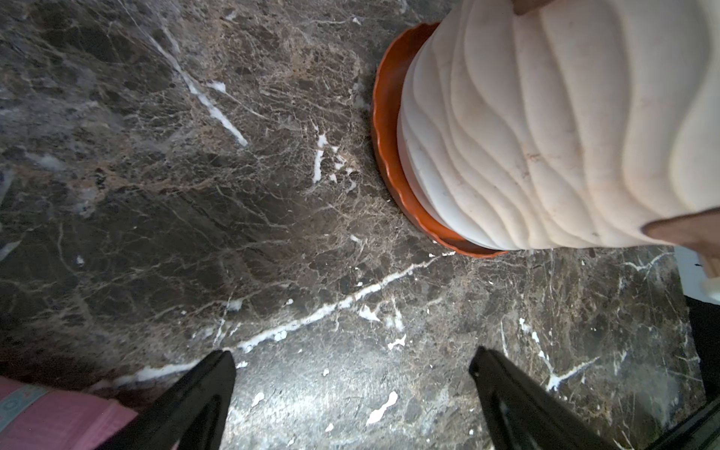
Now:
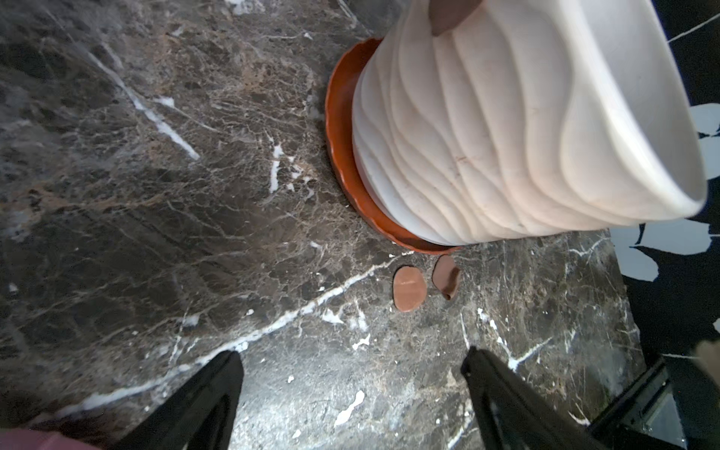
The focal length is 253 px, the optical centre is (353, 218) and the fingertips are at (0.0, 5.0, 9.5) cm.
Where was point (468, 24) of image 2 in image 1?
[563, 1]
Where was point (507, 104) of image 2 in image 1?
[606, 94]
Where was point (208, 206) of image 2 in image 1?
[254, 193]
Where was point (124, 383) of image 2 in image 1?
[172, 360]
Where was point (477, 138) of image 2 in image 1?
[558, 134]
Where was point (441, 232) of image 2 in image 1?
[493, 235]
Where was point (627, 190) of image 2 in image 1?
out of view
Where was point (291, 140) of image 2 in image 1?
[336, 129]
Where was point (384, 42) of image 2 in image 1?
[443, 26]
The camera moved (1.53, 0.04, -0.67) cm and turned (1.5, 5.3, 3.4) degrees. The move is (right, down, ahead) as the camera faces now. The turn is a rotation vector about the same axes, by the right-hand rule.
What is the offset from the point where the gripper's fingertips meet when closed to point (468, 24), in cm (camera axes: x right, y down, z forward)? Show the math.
In image 1: (563, 1)
Lens distortion: small
Corrected for the turn = (563, 1) rotated by (-1.5, -5.3, -3.4) degrees = (511, 15)
Shift in x = 511 − 468 = 43 px
Pixels from centre = 511 − 353 = 158 px
Depth = (focal length × move right − pixels from centre × move ahead) ÷ shift = (253 × 1.53 − 158 × (-0.67)) ÷ 43 = (387.09 − (-105.86)) ÷ 43 = 492.95 ÷ 43 = 11.5 cm
Right of the camera ≈ 5.2 cm
Down from the camera ≈ -8.3 cm
From the fingertips = (right, down, depth) − fingertips = (5.2, -8.3, 11.5) − (0.0, 5.0, 9.5) = (5.2, -13.3, 2.0) cm
Between the fingers? no
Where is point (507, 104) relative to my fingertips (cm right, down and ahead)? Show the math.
In image 1: (606, 94)
Lens distortion: small
Corrected for the turn = (606, 94) rotated by (-1.5, -5.3, -3.4) degrees = (554, 99)
Shift in x = 554 − 507 = 47 px
Pixels from centre = 554 − 353 = 201 px
Depth = (focal length × move right − pixels from centre × move ahead) ÷ shift = (253 × 1.53 − 201 × (-0.67)) ÷ 47 = (387.09 − (-134.67)) ÷ 47 = 521.76 ÷ 47 = 11.1 cm
Right of the camera ≈ 6.8 cm
Down from the camera ≈ -4.7 cm
From the fingertips = (right, down, depth) − fingertips = (6.8, -4.7, 11.1) − (0.0, 5.0, 9.5) = (6.8, -9.7, 1.6) cm
Between the fingers? no
